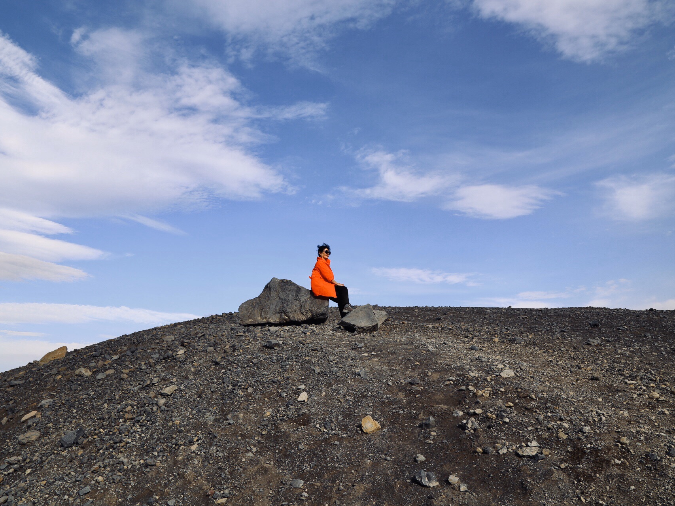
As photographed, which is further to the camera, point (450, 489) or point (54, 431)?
point (54, 431)

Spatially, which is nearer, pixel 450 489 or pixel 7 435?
pixel 450 489

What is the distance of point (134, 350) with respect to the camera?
12382 mm

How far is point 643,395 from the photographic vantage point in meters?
9.88

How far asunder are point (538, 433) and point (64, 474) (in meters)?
8.77

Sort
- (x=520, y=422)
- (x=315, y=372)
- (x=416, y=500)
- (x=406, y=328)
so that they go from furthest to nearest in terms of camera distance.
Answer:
(x=406, y=328), (x=315, y=372), (x=520, y=422), (x=416, y=500)

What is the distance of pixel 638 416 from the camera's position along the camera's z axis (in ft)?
29.5

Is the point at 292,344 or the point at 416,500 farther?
the point at 292,344

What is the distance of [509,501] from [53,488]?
7.90 metres

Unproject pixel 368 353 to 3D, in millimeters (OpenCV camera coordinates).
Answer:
(747, 2470, 11340)

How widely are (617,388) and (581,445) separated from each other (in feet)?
9.29

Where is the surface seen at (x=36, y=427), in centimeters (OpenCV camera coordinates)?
(-651, 378, 981)

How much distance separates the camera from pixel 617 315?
52.3 feet

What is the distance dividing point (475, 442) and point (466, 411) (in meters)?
0.82

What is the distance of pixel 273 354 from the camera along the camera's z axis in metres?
11.3

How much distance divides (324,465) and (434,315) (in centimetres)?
898

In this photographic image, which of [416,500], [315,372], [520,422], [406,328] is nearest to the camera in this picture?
[416,500]

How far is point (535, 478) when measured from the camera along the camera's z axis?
24.2 ft

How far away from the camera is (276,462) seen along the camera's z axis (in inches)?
321

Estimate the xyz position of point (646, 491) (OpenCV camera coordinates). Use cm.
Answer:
(471, 365, 717)

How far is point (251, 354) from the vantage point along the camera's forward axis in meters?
11.4

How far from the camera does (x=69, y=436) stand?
9.28 m

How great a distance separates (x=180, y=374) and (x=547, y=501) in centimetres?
792
